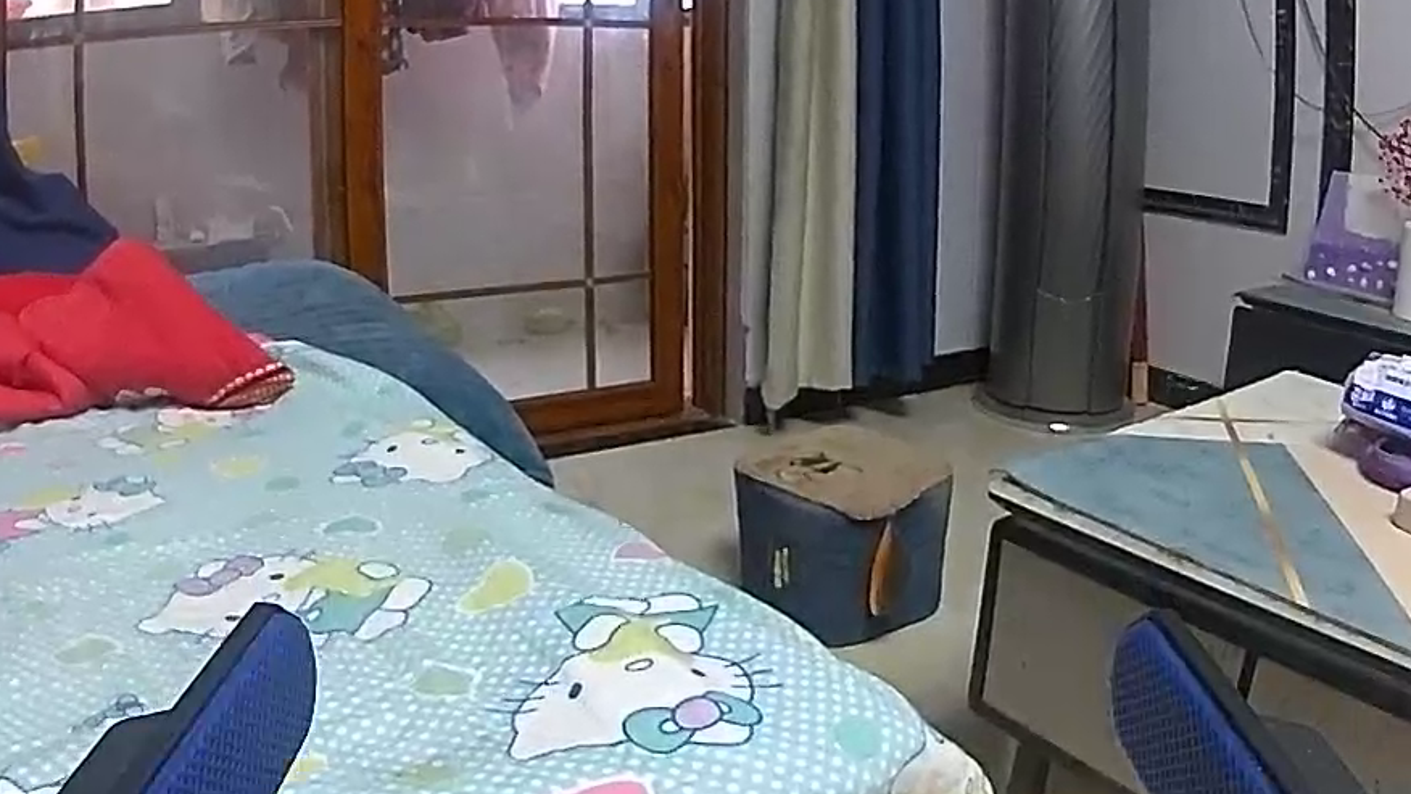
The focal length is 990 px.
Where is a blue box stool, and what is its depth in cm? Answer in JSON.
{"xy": [843, 508], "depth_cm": 137.9}
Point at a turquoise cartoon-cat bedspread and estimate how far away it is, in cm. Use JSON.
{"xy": [574, 762], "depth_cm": 29.9}
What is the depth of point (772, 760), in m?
0.310
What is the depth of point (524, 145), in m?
2.201
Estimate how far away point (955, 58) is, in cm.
246.1
